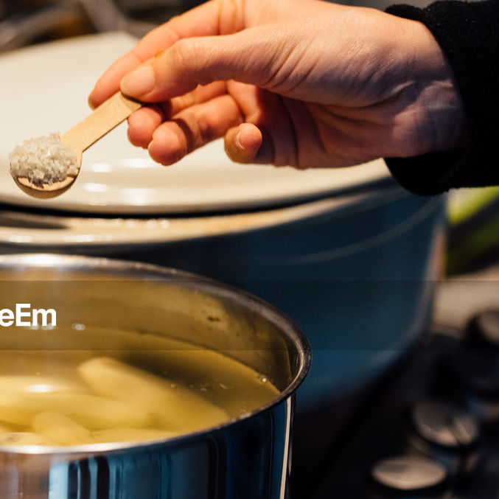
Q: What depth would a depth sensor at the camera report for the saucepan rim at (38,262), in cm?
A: around 62.1 centimetres
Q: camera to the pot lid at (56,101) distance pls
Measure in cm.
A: around 71.8 centimetres
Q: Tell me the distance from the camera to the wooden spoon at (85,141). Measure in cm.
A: around 59.1 centimetres
